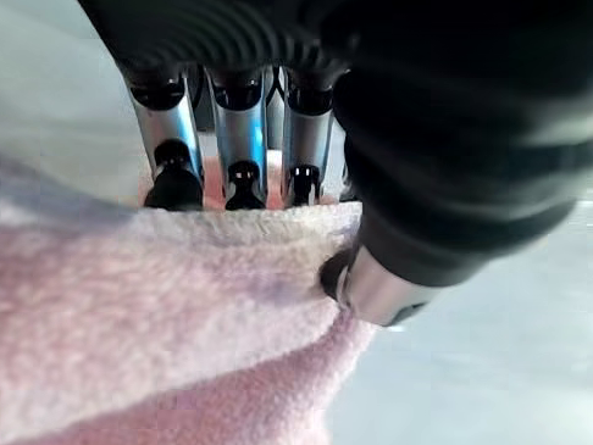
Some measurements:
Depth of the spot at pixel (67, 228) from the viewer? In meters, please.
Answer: 0.128 m
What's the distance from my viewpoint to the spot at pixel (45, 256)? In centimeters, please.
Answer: 12.8 cm
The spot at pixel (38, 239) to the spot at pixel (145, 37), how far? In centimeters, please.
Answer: 8.1 cm
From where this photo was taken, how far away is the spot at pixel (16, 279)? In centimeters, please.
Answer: 12.6 cm
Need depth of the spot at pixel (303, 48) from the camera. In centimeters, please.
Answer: 8.0 cm
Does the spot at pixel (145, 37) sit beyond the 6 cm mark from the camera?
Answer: yep
